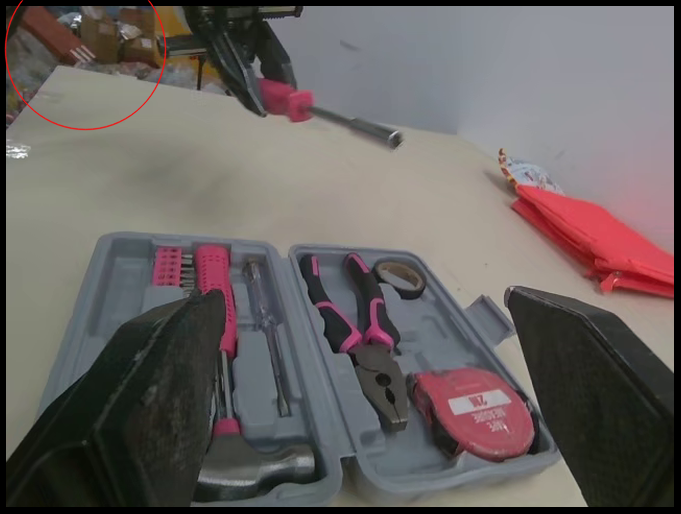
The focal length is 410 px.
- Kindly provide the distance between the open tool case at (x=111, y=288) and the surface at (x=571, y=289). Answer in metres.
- Around 0.442 meters, point to point.
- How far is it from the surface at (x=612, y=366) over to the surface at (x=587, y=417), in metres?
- Roughly 0.012 meters in a straight line.
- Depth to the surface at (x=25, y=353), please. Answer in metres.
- 0.194 meters.
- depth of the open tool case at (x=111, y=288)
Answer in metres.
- 0.242 meters or so.
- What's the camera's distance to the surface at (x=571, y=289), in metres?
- 0.447 meters from the camera.
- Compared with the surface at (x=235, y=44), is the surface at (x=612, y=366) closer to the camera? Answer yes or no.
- yes
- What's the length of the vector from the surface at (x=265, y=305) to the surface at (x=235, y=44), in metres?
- Around 0.184 meters, point to point.
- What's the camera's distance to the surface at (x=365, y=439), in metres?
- 0.193 meters or so.
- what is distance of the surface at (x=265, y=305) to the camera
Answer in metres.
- Looks like 0.258 meters.
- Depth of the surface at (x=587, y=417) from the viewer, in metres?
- 0.069 meters.
